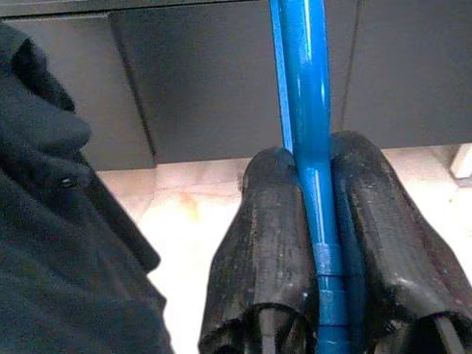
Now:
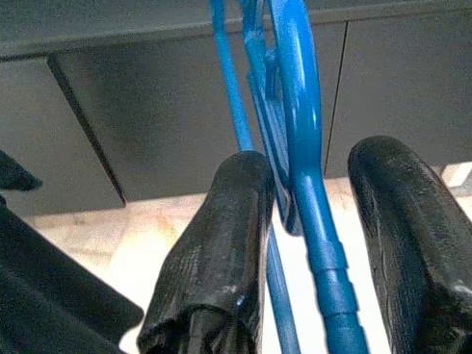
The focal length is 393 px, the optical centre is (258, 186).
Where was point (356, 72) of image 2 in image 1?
[369, 42]
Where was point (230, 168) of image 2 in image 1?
on the gripper
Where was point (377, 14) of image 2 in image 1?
out of view
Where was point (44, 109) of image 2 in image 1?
[99, 62]
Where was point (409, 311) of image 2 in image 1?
on the gripper
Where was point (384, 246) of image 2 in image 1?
on the gripper
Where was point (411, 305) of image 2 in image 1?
on the gripper
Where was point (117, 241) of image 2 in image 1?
[143, 213]
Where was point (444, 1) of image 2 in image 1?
out of view
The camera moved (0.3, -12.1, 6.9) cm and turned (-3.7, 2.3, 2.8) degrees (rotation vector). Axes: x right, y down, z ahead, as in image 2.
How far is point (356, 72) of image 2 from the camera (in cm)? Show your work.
Same point in image 1: (369, 42)
Lens distortion: small
With the camera's turn undone = (369, 42) rotated by (3.7, -2.3, -2.8) degrees = (347, 9)
Shift in y = 9 - 72 = -63 px
Pixels from centre = 9 - 186 = -177 px
Depth = (focal length · move down - pixels from centre · move ahead) / shift = (393 · (-12.1) - (-177) · 6.9) / (-63) = (-4755.3 - (-1221.3)) / (-63) = -3534 / (-63) = 56.1 cm
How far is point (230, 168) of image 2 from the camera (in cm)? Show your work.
Same point in image 1: it moves with the camera, so can't triangulate
Depth by eye ≈ 9.2 cm
